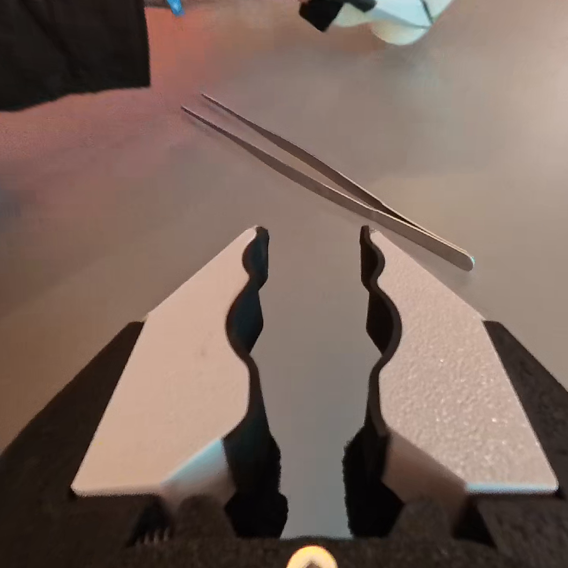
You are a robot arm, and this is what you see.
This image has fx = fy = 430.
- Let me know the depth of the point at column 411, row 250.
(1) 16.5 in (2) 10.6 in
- (2) 10.6 in
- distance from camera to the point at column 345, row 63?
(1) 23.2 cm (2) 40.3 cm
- (2) 40.3 cm
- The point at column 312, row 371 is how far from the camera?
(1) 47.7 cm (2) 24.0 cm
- (2) 24.0 cm
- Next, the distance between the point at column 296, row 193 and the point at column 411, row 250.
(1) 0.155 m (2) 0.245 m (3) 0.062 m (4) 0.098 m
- (4) 0.098 m
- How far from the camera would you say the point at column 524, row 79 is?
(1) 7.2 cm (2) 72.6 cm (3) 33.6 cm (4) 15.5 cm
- (3) 33.6 cm
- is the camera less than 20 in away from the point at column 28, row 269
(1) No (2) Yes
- (2) Yes
